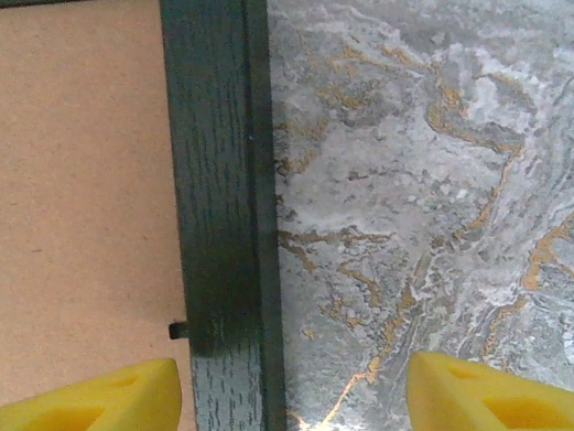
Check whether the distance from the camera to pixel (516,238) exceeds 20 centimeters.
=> no
